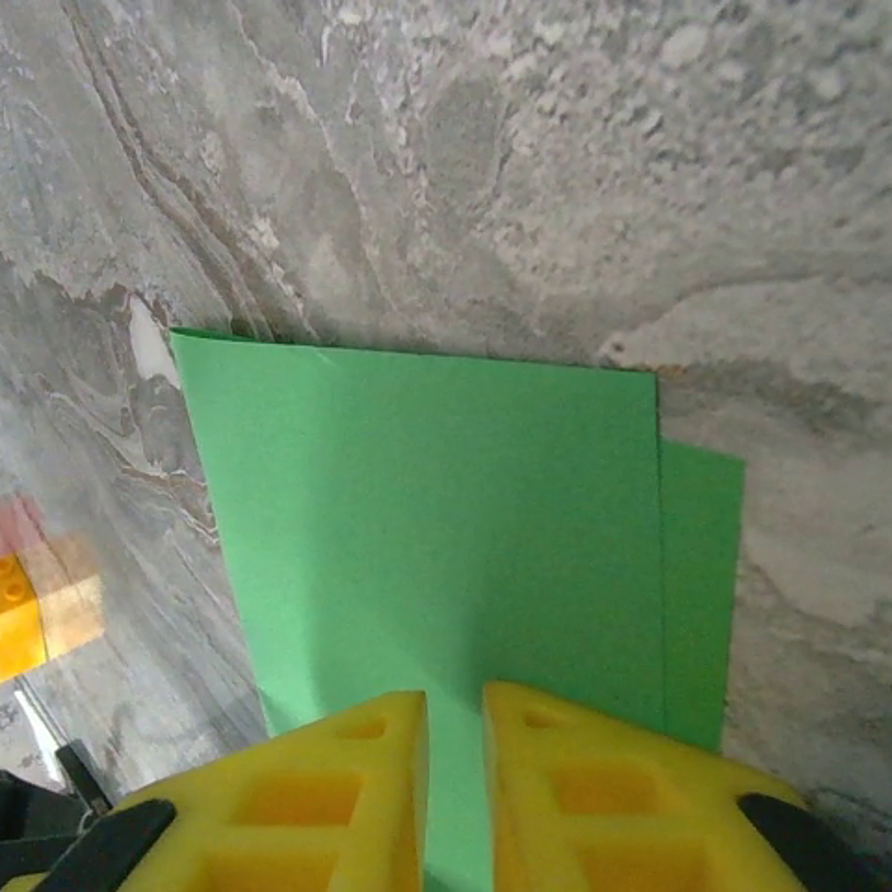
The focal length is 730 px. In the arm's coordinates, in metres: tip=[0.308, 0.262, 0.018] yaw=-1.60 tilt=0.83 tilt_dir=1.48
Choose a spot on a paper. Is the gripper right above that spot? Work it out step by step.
Paper: pixel (448, 519)
Going straight down, the gripper lands at: (477, 708)
Offset right in the image ≈ -0.004 m
Offset up in the image ≈ 0.027 m
Image right, in the arm's axes = (cos(yaw), sin(yaw)) = (cos(-1.60), sin(-1.60)) = (-0.029, -1.000)
Image up, in the arm's axes = (-sin(yaw), cos(yaw)) = (1.000, -0.029)
Move = offset right * image right + offset up * image up = -0.004 * (-0.029, -1.000) + 0.027 * (1.000, -0.029) = (0.027, 0.003) m
Target = tip + move = (0.308, 0.262) + (0.027, 0.003) = (0.335, 0.265) m
Distance to move = sqrt(0.027^2 + 0.003^2) = 0.027 m
Lined up (within 0.02 m)? 0.027 >= 0.02, so no
